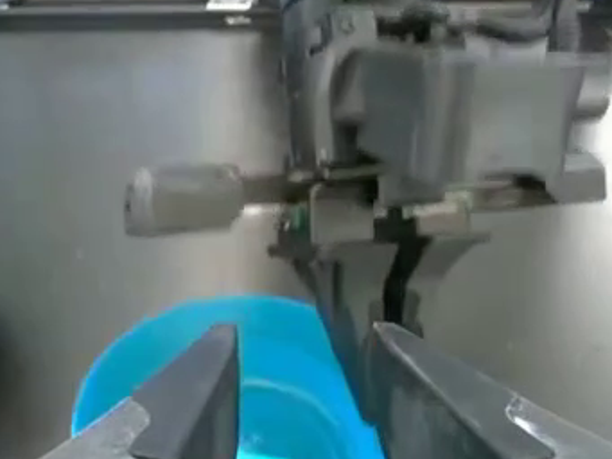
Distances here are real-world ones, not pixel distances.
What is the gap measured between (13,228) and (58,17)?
431 millimetres

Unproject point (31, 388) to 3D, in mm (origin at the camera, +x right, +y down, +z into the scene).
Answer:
(-137, 79, 274)

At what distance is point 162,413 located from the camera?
69 mm

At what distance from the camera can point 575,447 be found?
0.211ft

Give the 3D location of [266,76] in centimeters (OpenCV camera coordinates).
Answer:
(-4.1, -15.3, 58.6)

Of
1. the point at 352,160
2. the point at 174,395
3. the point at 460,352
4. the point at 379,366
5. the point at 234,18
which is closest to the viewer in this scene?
the point at 174,395

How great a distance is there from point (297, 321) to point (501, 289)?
144 millimetres

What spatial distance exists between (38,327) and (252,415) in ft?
0.45

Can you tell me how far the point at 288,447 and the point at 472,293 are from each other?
148 millimetres

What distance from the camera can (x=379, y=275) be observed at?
0.23m

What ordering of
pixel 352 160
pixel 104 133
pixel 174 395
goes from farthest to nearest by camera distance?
1. pixel 104 133
2. pixel 352 160
3. pixel 174 395

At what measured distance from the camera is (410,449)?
86 mm

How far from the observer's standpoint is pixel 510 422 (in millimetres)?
70

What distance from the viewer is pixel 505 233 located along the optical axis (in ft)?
1.26

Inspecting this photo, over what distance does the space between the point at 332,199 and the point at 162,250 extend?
183 mm

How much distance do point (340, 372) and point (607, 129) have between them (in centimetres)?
36.9

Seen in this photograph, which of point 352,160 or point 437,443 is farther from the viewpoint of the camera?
point 352,160

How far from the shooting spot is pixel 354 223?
0.22 metres

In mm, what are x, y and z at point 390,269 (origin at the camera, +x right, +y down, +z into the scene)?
(33, 16, 234)

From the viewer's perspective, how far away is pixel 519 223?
0.39 m

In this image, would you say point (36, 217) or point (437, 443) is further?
point (36, 217)

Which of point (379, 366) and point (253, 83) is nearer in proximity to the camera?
point (379, 366)

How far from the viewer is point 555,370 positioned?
0.29 m
